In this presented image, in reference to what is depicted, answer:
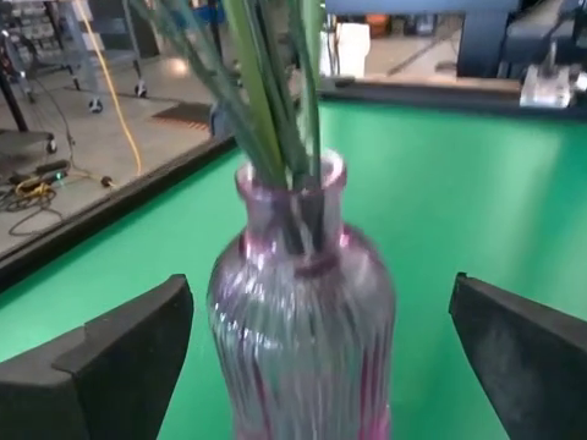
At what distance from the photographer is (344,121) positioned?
0.513 m

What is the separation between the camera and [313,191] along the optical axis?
0.094 m

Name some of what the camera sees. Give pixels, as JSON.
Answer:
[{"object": "ribbed pink glass vase", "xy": [305, 311]}]

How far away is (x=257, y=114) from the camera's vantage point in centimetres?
8.7

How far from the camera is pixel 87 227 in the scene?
1.070 ft

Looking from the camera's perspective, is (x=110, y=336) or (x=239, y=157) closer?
(x=110, y=336)

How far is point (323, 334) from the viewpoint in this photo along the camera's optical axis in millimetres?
103

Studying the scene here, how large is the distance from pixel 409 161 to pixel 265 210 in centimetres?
33.3

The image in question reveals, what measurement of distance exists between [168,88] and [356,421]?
4.372 meters

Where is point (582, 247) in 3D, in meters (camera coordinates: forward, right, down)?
(0.269, 0.197, 0.019)

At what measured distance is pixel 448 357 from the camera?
7.99 inches

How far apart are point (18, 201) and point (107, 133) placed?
3.262 ft

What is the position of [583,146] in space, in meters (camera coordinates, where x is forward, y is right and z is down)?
(0.401, 0.295, -0.075)

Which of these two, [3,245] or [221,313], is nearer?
[221,313]

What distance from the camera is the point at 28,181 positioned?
2378 mm

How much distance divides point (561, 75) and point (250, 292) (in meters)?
0.611

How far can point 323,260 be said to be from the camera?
0.348 ft
